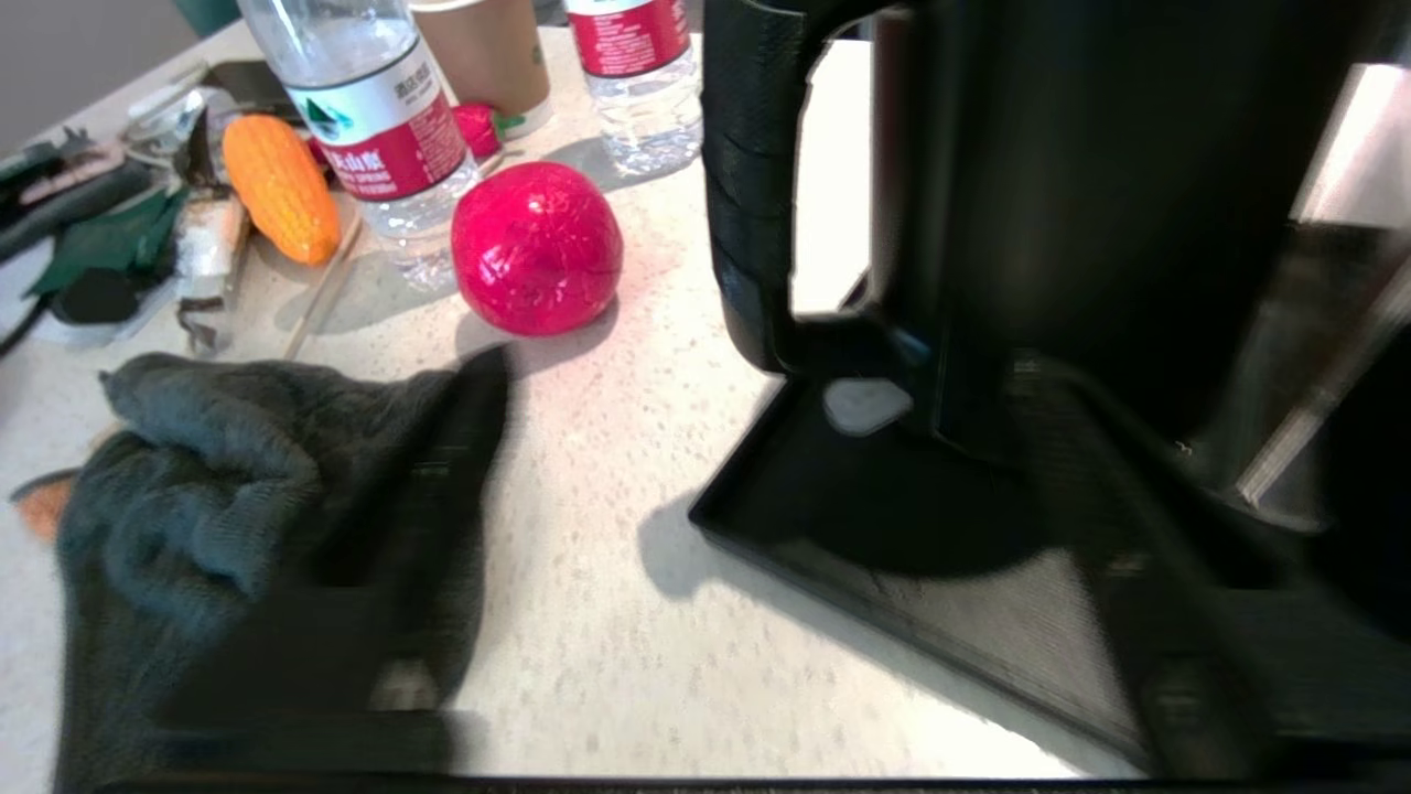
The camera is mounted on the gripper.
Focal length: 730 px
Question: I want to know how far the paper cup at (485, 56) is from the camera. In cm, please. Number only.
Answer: 46.9

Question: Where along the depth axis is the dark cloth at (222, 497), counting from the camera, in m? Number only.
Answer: 0.296

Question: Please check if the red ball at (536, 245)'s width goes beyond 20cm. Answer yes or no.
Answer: No.

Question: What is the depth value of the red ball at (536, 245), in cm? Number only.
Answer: 31.7

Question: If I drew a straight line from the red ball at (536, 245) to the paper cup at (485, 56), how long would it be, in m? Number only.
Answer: 0.230

